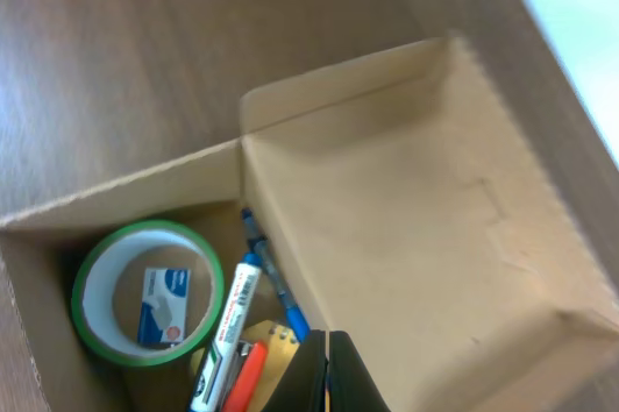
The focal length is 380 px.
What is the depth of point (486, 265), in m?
0.229
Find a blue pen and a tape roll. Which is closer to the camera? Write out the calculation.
Blue pen: pixel (256, 238), depth ≈ 29.9 cm
Tape roll: pixel (144, 236), depth ≈ 25.6 cm
Comparison: 25.6 < 29.9
Answer: tape roll
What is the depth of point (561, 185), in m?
0.378
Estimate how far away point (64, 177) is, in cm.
29.3
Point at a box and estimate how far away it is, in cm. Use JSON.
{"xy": [381, 167], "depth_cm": 23.4}
